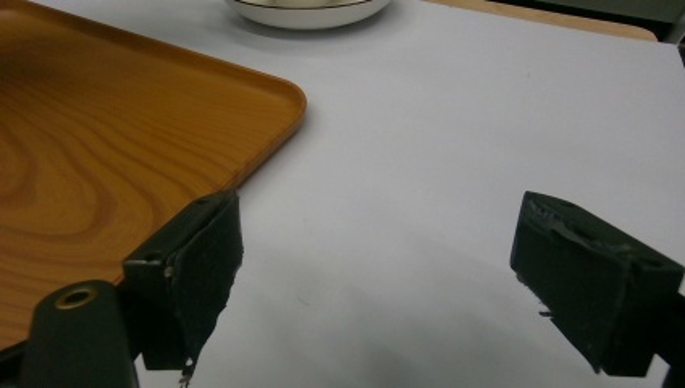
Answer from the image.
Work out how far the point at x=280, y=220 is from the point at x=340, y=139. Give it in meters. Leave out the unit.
0.070

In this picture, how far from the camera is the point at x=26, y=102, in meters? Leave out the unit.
0.241

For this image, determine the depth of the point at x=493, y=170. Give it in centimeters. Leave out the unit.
19.9

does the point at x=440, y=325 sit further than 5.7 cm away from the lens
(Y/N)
Y

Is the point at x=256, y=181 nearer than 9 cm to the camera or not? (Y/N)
N

